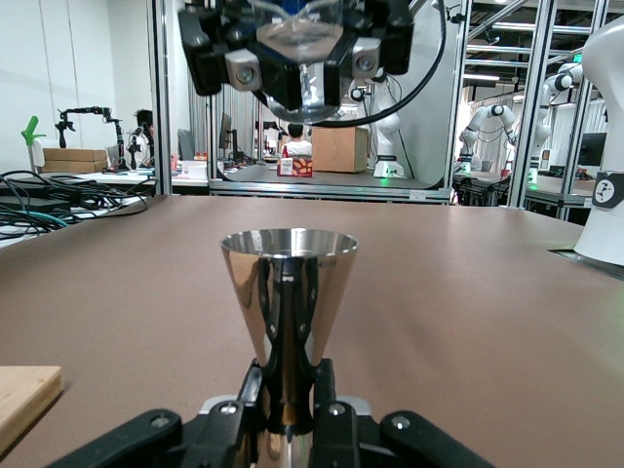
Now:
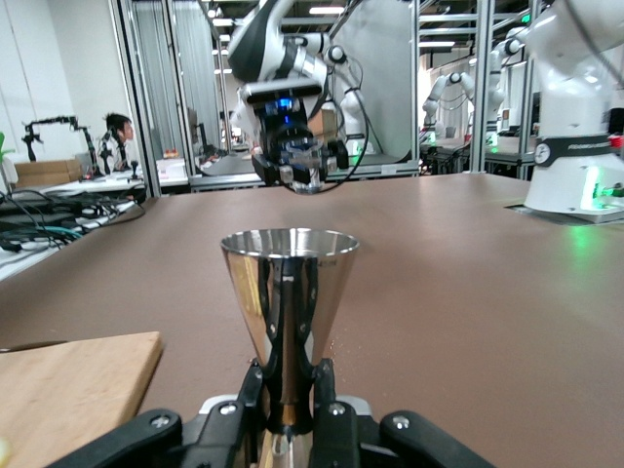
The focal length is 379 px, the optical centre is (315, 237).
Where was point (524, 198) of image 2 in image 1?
[573, 242]
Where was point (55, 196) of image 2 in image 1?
[57, 181]
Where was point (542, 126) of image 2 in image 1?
[606, 160]
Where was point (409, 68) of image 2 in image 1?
[450, 93]
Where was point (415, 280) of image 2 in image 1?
[432, 331]
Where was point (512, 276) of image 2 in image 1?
[563, 344]
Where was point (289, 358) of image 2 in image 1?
moved
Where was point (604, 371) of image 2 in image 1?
out of view
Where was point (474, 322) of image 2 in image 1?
[510, 411]
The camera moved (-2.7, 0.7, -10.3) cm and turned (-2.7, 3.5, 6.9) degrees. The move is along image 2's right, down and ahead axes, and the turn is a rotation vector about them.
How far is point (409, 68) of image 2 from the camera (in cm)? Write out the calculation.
In image 1: (450, 93)
Lens distortion: small
Without the rotation = (450, 93) rotated by (2.7, -3.5, -6.9) degrees = (408, 61)
Disparity in y = 61 - 68 = -7 px, too small to triangulate
Depth by eye ≈ 199.6 cm
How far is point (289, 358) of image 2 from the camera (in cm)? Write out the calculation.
In image 1: it moved, so can't triangulate
Depth by eye ≈ 12.1 cm
